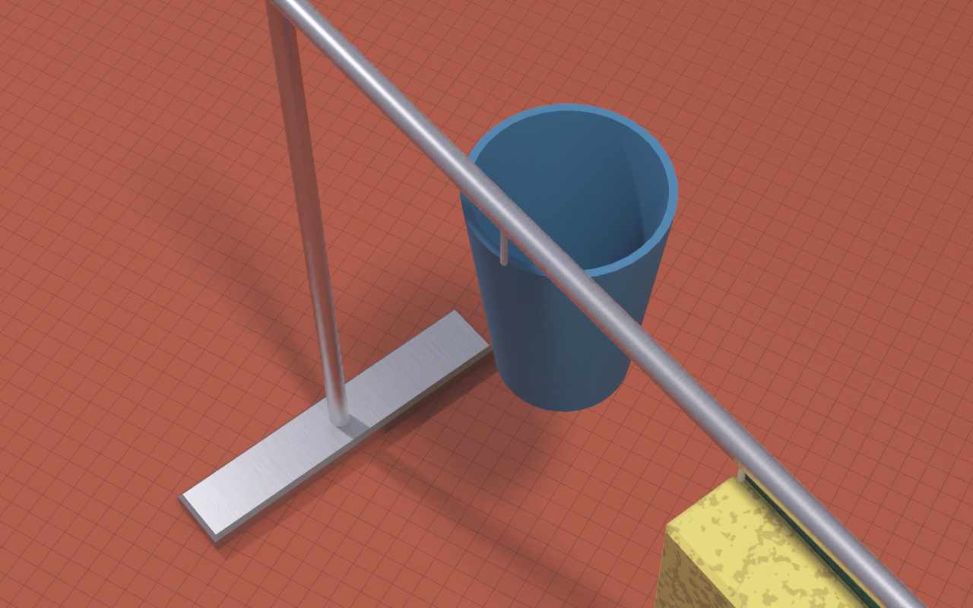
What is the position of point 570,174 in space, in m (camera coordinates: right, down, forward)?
(0.030, -0.046, 0.699)

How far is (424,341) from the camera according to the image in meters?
0.935

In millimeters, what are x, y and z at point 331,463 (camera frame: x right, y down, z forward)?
(-71, 73, 904)

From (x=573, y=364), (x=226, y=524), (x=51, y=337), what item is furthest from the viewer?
(x=51, y=337)

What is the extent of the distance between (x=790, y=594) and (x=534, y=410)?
0.370m

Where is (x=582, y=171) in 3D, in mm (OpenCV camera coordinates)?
(34, -47, 697)

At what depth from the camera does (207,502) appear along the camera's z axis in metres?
0.889

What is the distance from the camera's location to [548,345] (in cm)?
68.2

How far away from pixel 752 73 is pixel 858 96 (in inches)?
2.21

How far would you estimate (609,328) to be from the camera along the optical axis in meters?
0.593

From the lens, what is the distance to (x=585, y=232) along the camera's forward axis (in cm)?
72.1

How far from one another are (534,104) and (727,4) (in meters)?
0.124

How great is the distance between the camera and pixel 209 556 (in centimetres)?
88.8

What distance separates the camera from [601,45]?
1.050 m

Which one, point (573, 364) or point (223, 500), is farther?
point (223, 500)

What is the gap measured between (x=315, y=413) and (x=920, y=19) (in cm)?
39.6

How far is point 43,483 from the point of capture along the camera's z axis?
90.9 centimetres

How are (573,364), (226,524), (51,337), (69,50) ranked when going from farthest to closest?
(69,50) → (51,337) → (226,524) → (573,364)

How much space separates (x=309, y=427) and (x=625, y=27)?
295 millimetres

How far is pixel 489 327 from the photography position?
0.709 meters

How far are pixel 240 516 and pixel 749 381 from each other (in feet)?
0.806

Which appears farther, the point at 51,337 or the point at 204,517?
the point at 51,337

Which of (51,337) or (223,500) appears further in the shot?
(51,337)
